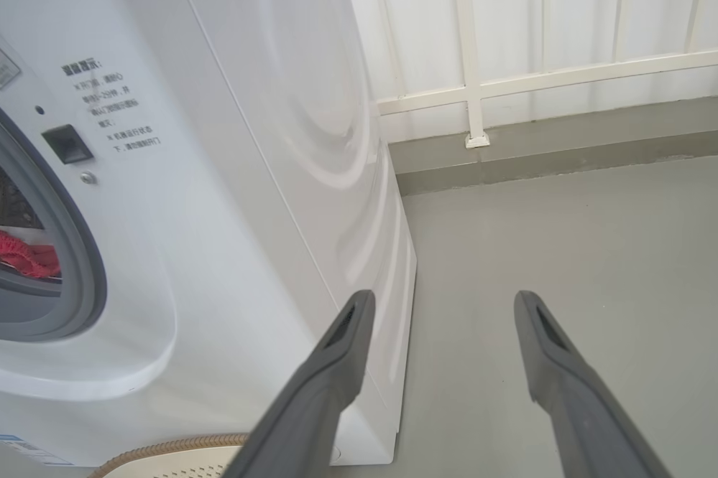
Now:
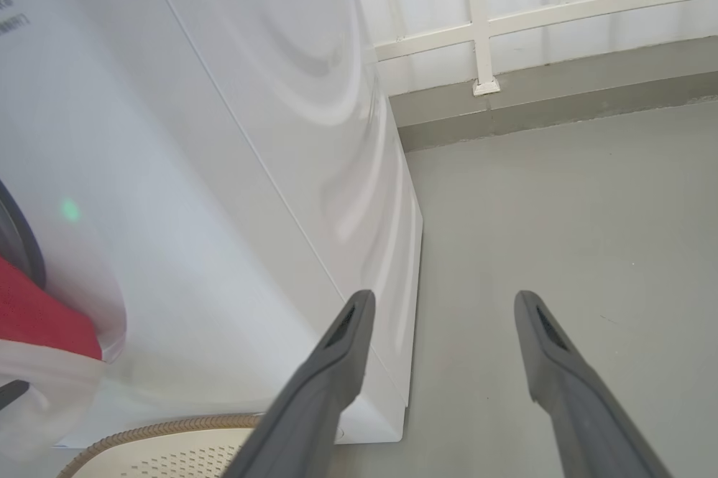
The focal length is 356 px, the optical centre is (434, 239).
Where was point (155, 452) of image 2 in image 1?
[167, 468]
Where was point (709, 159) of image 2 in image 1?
[674, 213]
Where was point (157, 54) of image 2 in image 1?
[234, 155]
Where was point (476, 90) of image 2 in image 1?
[468, 143]
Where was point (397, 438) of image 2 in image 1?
[389, 460]
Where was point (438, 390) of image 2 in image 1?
[426, 419]
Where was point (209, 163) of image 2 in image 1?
[261, 228]
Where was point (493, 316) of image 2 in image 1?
[478, 351]
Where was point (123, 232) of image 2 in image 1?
[187, 275]
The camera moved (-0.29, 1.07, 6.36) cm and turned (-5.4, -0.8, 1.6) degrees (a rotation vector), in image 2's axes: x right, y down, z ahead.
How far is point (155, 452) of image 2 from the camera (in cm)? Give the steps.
Same point in image 1: (167, 468)
Lens distortion: too large to triangulate
Depth ≈ 35.9 cm
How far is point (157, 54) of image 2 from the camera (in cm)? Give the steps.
Same point in image 1: (234, 155)
Lens distortion: too large to triangulate
Depth ≈ 14.4 cm
